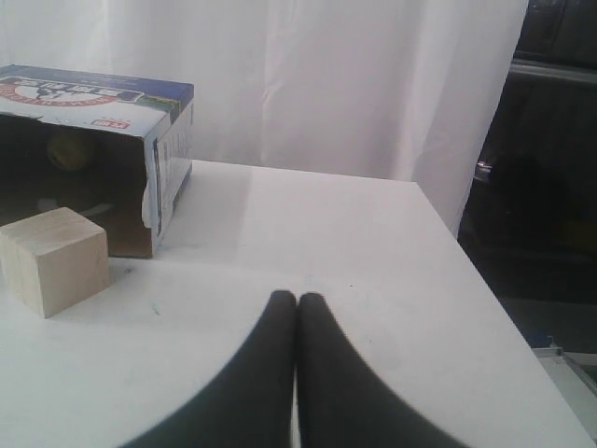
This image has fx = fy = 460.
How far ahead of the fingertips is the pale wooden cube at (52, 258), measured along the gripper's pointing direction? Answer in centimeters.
Around 23 centimeters forward.
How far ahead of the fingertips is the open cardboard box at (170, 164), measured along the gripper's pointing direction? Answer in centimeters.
Around 40 centimeters forward.
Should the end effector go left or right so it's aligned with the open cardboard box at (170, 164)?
Left, as far as I can tell.
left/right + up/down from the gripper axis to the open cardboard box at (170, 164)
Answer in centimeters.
Move the gripper 14 centimeters left and 7 centimeters down.
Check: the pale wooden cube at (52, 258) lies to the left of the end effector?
yes
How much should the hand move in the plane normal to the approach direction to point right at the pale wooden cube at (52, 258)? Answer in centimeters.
To center the pale wooden cube at (52, 258) on the tool axis, the gripper moves 19 centimeters left and 10 centimeters down.
